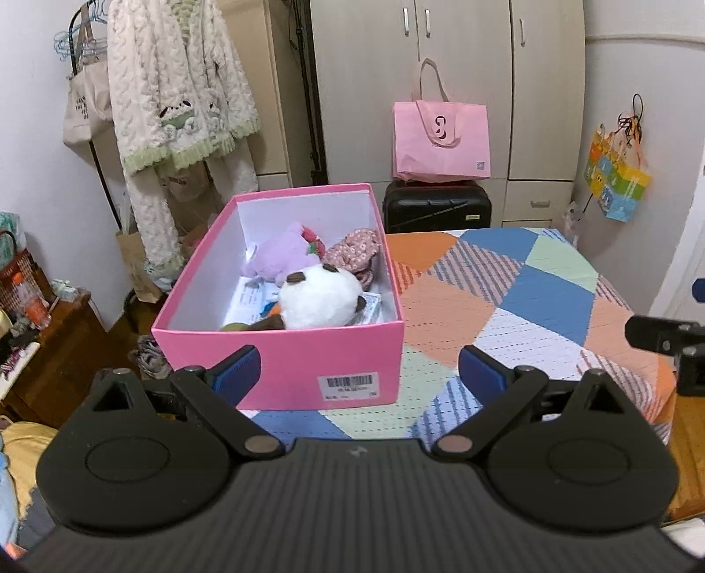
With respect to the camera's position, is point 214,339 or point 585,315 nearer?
point 214,339

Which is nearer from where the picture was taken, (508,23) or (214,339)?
(214,339)

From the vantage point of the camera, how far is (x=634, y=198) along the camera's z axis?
716 mm

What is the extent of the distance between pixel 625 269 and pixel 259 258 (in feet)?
3.709

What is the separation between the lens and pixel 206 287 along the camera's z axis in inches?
13.39

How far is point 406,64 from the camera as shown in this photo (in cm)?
91.7

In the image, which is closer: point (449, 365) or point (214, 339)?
point (214, 339)

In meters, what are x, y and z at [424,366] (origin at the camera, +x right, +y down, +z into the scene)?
(0.070, 0.095, 0.322)

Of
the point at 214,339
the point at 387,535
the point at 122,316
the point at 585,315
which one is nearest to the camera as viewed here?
the point at 387,535

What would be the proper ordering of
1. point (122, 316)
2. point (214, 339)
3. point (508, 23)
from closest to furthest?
point (214, 339) → point (508, 23) → point (122, 316)

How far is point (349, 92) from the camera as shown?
978mm

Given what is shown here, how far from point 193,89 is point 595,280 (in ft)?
3.487

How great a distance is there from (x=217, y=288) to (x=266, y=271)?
0.064 meters

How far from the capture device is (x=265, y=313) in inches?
15.14

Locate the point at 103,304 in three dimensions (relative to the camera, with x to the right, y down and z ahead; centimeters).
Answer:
(-111.3, 14.0, 113.3)

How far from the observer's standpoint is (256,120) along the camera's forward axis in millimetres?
1017

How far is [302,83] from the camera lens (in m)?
1.191

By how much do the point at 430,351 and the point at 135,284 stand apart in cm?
135.8

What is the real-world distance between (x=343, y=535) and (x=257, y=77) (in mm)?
1292

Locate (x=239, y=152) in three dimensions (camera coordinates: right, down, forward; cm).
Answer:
(-43.8, -45.1, 112.4)

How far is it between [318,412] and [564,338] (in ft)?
0.940

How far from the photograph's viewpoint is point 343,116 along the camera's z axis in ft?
3.369

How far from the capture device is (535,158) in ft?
3.567
